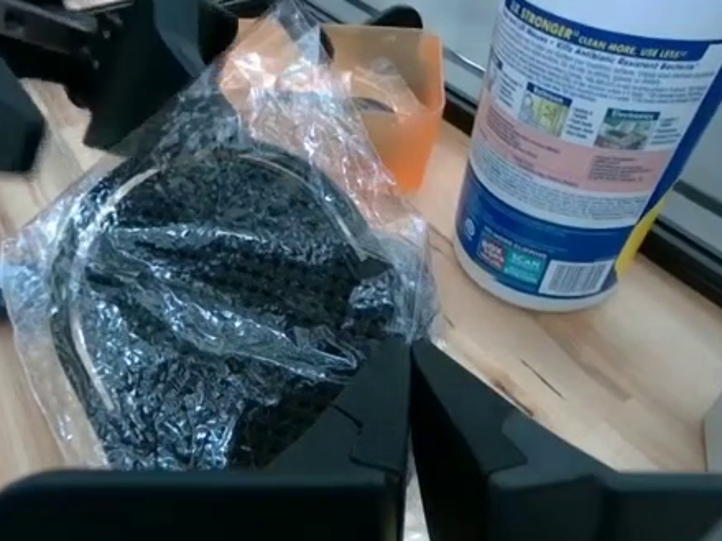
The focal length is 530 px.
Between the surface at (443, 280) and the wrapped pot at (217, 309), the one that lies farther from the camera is the surface at (443, 280).
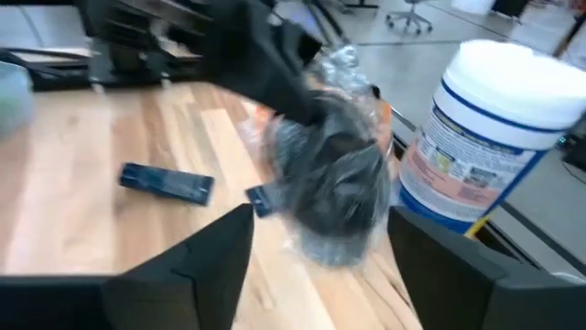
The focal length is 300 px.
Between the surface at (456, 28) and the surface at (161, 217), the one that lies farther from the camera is the surface at (456, 28).
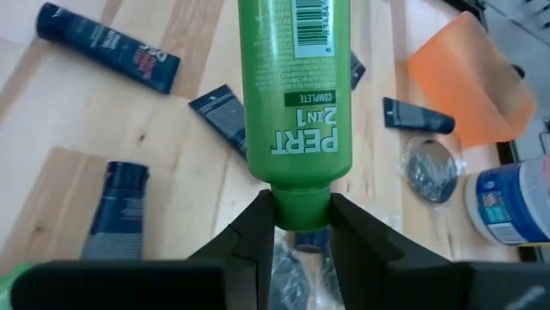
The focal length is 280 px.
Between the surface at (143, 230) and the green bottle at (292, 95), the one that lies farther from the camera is the surface at (143, 230).
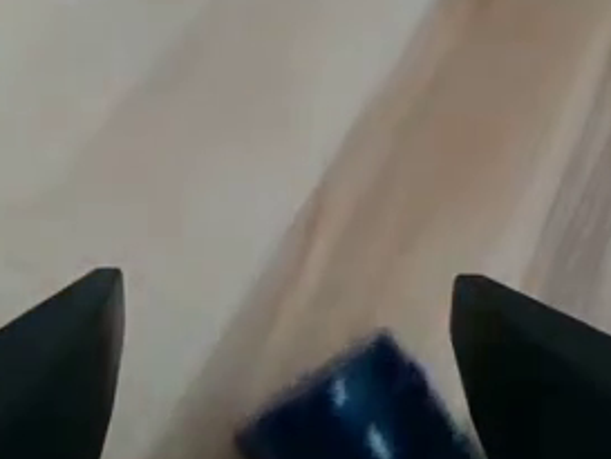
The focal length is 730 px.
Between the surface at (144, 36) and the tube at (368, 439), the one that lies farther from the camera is the surface at (144, 36).
